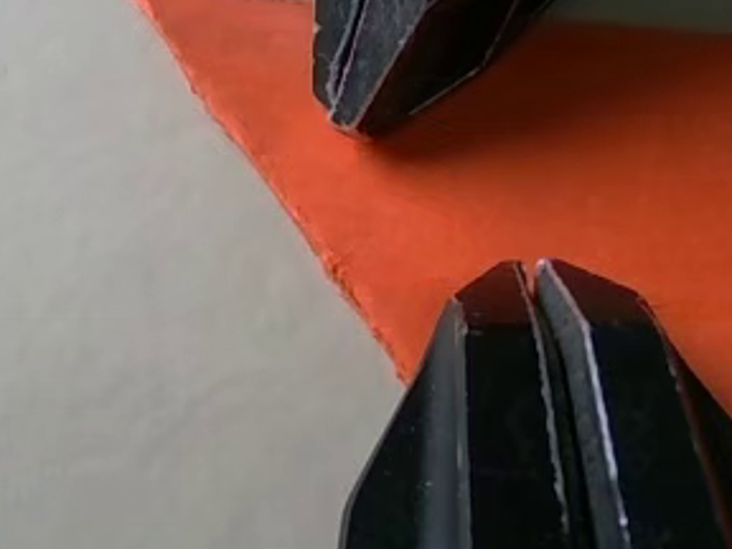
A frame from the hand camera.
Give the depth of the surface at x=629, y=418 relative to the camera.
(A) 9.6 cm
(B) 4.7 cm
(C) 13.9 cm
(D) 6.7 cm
D

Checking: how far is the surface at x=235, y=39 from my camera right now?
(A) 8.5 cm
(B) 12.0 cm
B

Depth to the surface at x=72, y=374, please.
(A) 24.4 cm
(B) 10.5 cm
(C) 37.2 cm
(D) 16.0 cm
B

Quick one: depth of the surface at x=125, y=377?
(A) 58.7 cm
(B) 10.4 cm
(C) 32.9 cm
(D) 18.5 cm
B

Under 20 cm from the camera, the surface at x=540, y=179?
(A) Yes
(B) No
A

